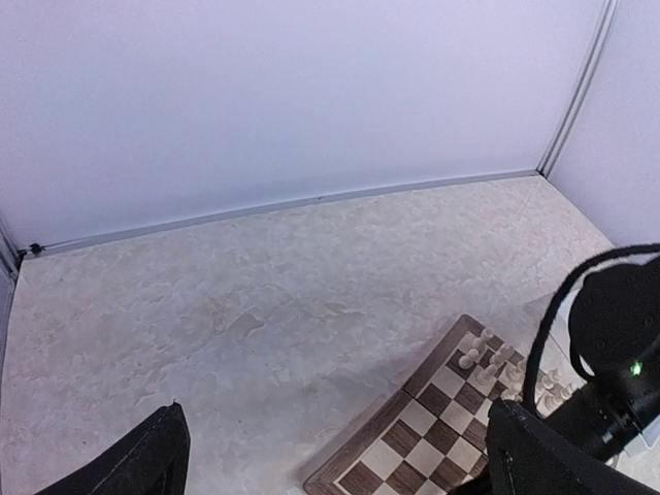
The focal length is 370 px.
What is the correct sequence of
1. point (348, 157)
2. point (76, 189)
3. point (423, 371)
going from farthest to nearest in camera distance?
point (348, 157) > point (76, 189) > point (423, 371)

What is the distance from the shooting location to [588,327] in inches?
5.82

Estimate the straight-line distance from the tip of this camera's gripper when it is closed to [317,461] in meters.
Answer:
0.27

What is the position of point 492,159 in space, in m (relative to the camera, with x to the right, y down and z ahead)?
(0.369, -0.203, 0.763)

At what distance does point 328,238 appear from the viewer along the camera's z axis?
1.769 ft

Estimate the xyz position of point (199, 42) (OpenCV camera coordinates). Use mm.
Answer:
(-160, -250, 376)

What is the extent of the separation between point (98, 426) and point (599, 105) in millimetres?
1099

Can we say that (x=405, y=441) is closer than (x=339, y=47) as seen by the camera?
Yes

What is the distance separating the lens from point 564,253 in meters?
0.60

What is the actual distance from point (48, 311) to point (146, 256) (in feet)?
0.53

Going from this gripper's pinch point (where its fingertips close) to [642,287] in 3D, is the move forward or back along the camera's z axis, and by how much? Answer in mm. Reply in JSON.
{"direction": "forward", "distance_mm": 39}

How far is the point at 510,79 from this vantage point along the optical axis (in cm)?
61.1

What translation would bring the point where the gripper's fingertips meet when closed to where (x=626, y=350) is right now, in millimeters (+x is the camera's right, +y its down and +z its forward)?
(153, 2, 47)

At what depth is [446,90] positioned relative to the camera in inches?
22.70

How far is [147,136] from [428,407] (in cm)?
47.6

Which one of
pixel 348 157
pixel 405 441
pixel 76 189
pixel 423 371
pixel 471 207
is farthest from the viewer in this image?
pixel 471 207

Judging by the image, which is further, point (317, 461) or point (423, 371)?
point (423, 371)

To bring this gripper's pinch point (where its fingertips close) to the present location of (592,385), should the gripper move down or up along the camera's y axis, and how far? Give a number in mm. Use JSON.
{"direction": "down", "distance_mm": 35}

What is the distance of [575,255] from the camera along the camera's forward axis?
0.60m

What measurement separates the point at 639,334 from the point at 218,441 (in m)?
0.35

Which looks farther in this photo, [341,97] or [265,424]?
[341,97]

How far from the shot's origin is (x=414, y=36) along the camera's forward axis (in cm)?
47.9

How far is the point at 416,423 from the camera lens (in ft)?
1.07

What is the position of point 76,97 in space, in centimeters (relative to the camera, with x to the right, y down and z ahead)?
(-31.5, -18.7, 34.8)

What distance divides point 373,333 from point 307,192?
0.29 m

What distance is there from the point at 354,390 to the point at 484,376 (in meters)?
0.15

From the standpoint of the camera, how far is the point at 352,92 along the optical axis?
51.5 cm
